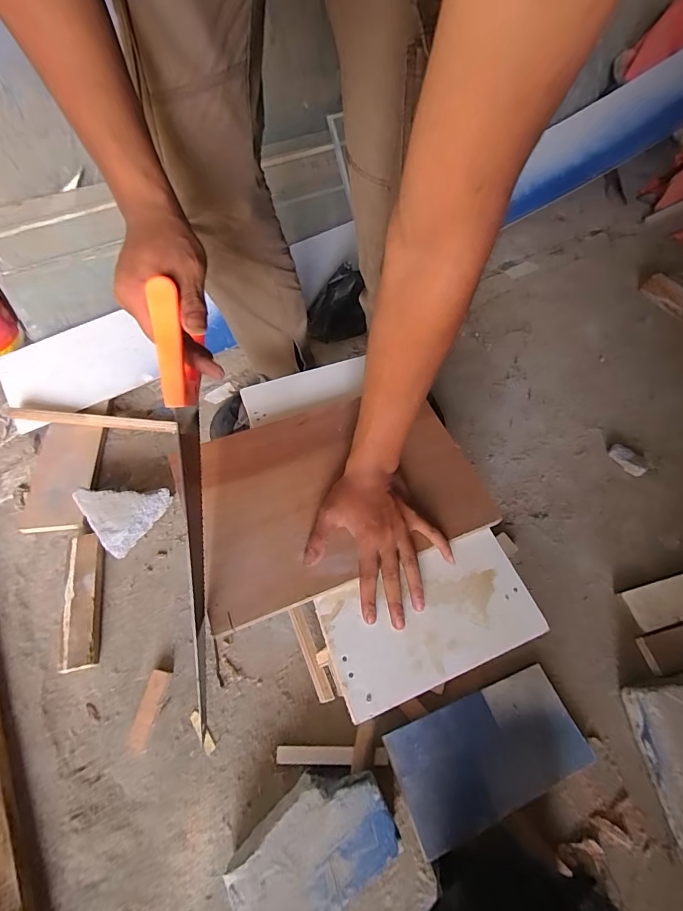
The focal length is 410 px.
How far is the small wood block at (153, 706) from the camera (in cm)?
59.8
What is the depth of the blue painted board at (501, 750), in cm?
57.2
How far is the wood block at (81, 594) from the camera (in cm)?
67.5
